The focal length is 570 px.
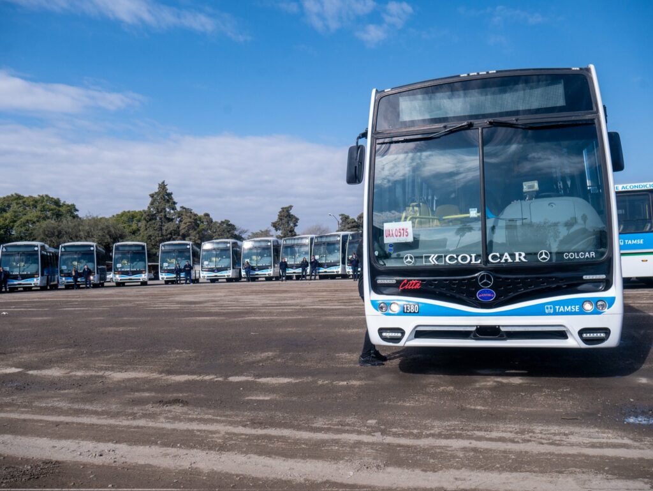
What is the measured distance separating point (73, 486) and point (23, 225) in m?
84.3

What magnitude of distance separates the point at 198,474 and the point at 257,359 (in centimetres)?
440

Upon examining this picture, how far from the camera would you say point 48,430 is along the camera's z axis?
5.29 meters

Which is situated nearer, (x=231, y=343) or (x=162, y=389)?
(x=162, y=389)

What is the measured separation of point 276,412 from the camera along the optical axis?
5676 millimetres

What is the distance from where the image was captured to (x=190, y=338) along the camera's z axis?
10.9m

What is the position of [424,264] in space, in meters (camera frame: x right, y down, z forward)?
(1.11, 0.21, 6.47)

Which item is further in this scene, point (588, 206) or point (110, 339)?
point (110, 339)

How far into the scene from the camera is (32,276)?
127 feet

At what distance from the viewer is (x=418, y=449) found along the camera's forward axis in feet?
14.7

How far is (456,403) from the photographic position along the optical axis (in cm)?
571

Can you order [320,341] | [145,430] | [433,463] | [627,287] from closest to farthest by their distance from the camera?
1. [433,463]
2. [145,430]
3. [320,341]
4. [627,287]

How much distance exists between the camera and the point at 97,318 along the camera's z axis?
15227 millimetres

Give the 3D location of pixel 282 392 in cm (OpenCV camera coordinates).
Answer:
(-50, 167, 648)

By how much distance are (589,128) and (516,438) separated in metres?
3.64

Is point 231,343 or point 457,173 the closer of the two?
point 457,173

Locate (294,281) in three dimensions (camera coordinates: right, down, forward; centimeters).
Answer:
(-239, 265, 4247)

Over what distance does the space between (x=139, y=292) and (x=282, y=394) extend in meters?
25.8

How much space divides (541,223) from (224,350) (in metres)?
5.51

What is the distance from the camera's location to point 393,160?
689cm

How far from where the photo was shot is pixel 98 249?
146 feet

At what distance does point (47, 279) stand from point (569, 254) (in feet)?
133

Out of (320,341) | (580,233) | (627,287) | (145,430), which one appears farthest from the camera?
(627,287)
